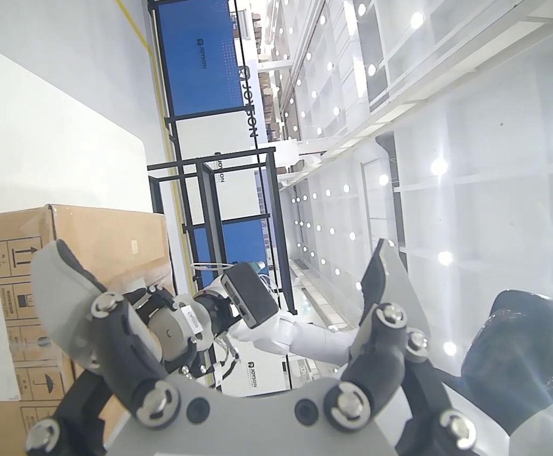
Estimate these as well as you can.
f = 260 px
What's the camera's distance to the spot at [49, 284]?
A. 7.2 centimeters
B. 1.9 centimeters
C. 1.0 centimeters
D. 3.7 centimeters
A

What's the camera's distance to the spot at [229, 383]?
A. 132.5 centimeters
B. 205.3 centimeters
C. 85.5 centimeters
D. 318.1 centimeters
D

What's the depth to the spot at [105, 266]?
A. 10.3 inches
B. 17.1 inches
A

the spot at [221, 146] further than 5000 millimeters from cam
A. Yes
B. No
B

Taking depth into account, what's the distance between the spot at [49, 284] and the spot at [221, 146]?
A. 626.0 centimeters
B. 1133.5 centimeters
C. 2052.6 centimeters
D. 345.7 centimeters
D

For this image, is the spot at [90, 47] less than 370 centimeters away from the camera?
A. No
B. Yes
B

